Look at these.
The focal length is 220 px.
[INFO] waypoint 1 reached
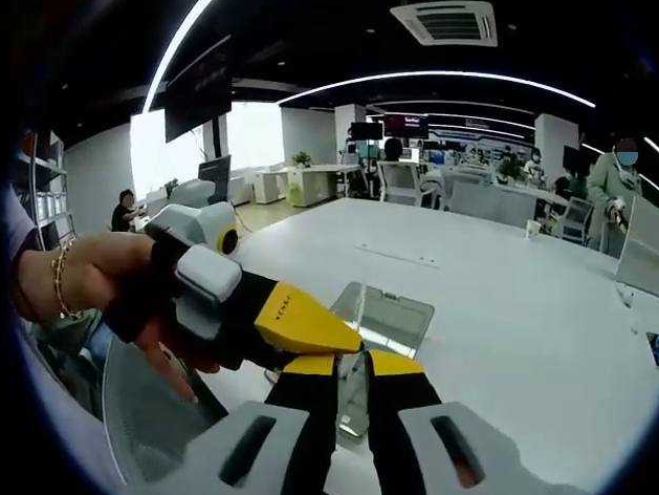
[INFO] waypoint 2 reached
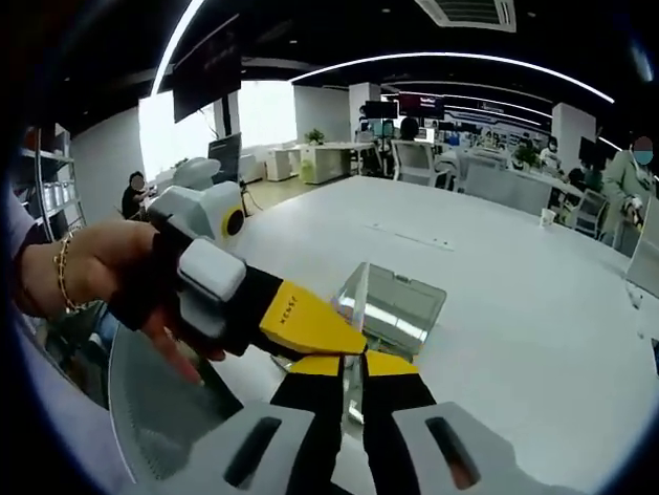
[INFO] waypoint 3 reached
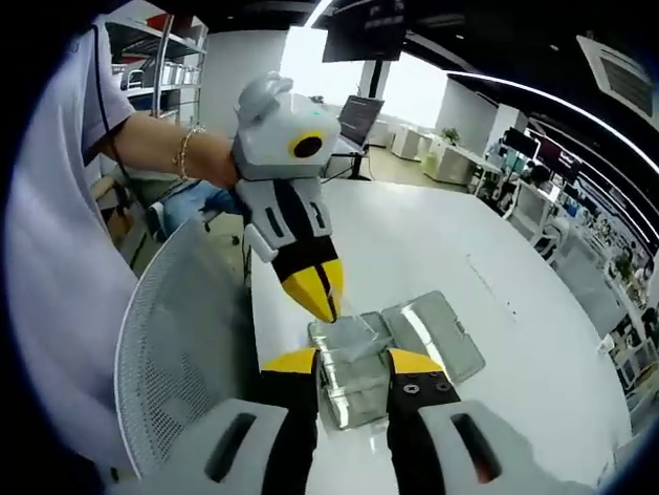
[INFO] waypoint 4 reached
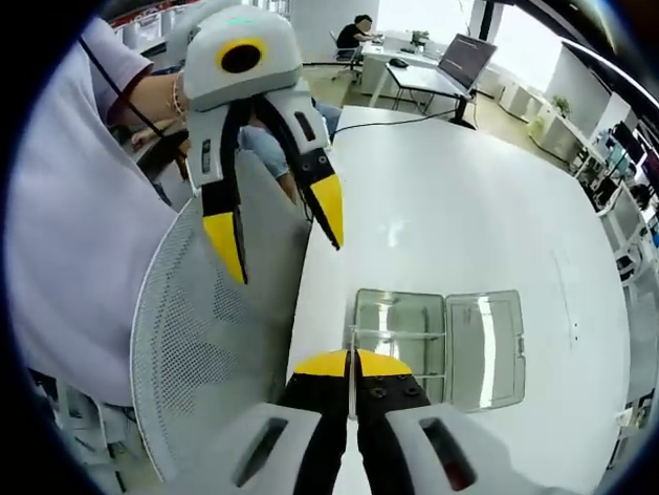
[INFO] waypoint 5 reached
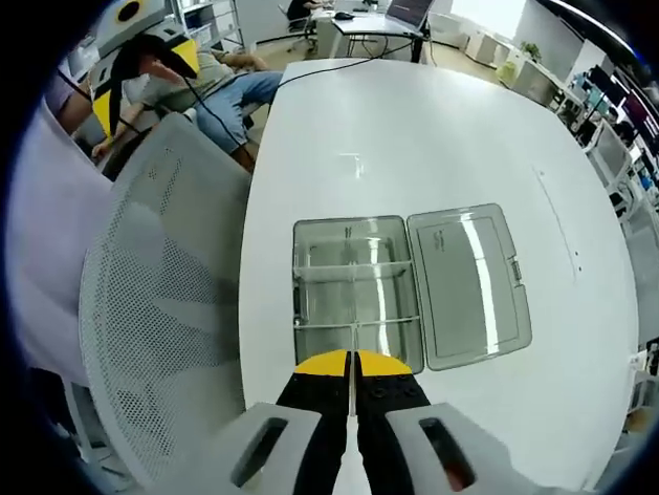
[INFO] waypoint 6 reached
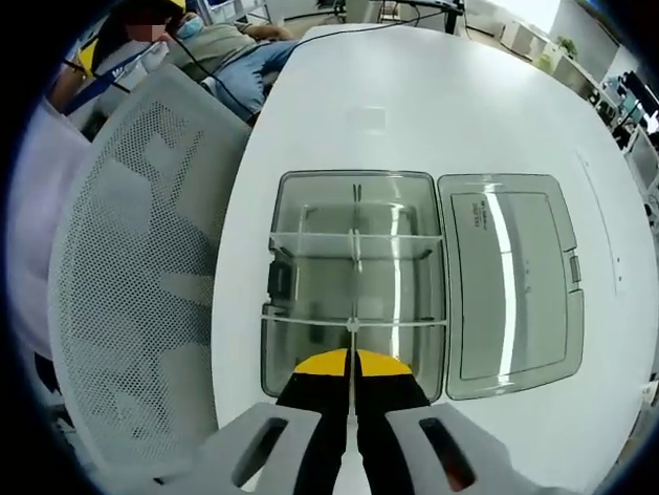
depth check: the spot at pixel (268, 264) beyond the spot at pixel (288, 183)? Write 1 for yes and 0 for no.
1
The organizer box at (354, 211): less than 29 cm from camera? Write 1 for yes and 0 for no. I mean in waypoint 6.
1
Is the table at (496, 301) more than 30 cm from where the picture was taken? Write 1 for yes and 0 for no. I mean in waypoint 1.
1
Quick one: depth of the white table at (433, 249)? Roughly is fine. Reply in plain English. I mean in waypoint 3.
The depth is 59 cm.
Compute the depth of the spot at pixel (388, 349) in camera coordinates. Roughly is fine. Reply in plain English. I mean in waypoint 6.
It's roughly 16 cm from the lens.
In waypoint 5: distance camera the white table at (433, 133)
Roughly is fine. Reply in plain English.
I'd say 35 cm.
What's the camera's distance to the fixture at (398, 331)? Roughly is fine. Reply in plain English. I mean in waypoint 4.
I'd estimate 28 cm.
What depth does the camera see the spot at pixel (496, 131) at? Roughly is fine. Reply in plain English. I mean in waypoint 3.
About 413 cm from the camera.
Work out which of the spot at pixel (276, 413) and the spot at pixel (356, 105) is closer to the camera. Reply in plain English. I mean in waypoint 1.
The spot at pixel (276, 413) is nearer the lens.
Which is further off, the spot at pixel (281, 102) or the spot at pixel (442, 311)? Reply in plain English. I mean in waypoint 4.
Farther: the spot at pixel (442, 311)
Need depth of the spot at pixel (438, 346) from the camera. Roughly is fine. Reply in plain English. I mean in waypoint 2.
Close to 30 cm.
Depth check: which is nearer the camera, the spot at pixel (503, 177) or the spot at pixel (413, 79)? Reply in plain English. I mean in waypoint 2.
The spot at pixel (503, 177).
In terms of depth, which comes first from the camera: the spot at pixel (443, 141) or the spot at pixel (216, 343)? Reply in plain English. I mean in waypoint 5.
That's the spot at pixel (216, 343).
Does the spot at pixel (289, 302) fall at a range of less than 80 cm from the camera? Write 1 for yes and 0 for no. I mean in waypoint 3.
1
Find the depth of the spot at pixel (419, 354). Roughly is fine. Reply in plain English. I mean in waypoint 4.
About 26 cm from the camera.
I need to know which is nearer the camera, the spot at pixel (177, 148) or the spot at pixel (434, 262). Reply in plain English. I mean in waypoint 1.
The spot at pixel (434, 262) is the nearer one.
